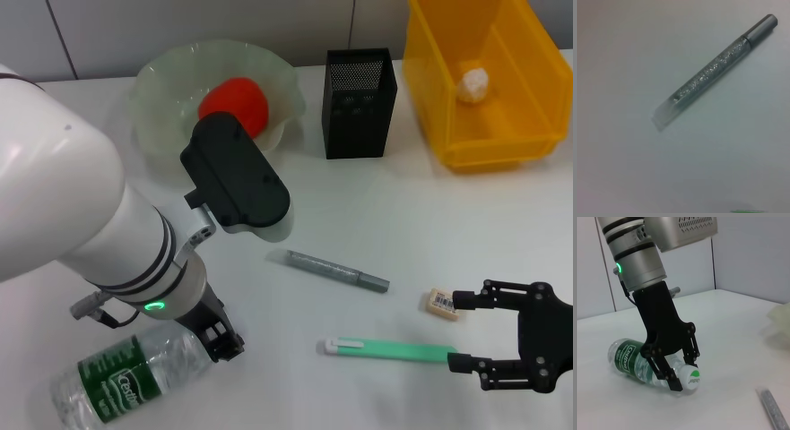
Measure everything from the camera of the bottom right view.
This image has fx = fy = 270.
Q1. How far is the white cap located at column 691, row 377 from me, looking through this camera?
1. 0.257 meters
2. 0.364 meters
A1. 2. 0.364 meters

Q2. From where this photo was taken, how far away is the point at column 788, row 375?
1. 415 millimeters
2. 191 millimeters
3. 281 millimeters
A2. 1. 415 millimeters

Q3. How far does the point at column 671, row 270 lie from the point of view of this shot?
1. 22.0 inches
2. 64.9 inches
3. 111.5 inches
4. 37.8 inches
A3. 4. 37.8 inches

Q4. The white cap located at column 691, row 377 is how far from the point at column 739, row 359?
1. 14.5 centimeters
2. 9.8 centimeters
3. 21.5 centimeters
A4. 1. 14.5 centimeters

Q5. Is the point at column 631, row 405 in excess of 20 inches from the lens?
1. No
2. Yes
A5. 1. No

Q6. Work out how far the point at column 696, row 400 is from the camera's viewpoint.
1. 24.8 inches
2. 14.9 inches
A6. 2. 14.9 inches

